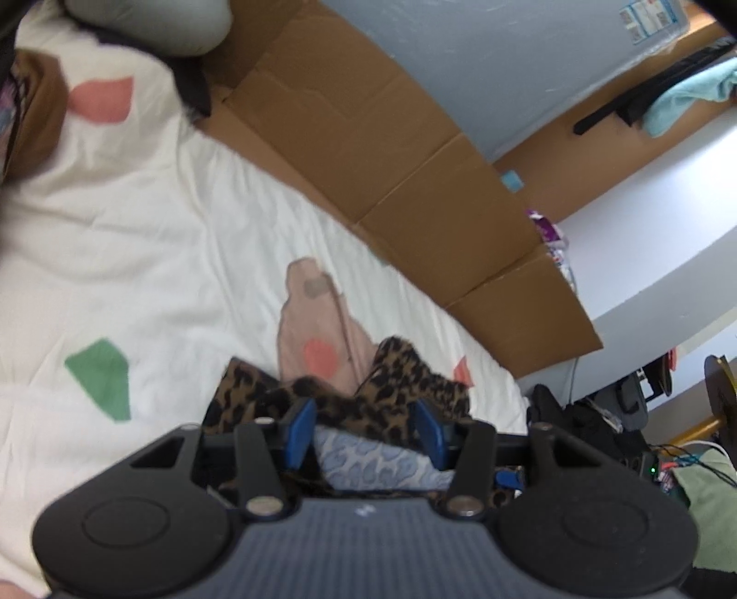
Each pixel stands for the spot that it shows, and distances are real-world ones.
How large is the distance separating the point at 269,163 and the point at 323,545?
1.586 ft

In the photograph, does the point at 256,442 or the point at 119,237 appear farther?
the point at 119,237

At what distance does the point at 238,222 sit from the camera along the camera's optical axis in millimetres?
300

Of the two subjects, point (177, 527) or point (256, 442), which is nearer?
point (177, 527)

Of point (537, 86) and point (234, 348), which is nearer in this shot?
point (234, 348)

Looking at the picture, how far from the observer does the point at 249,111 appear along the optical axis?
0.425 metres

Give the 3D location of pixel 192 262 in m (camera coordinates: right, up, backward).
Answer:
(-0.136, 0.050, -0.244)

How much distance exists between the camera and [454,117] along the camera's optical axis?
41.7cm

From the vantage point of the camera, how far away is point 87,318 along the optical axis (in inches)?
6.52

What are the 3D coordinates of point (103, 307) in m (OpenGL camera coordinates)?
(-0.171, 0.012, -0.177)

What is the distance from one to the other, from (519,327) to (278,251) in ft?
1.403

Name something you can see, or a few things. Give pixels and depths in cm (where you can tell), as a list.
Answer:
- leopard-print garment (406, 392): 30.6 cm
- turquoise cloth (686, 94)
- cream duvet (137, 257): 20.8 cm

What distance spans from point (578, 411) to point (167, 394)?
0.861m

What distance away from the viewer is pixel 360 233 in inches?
19.98

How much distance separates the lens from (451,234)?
49.3 centimetres

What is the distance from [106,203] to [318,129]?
1.089ft

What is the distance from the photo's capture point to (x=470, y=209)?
46.2cm

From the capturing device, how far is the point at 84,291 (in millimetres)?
169
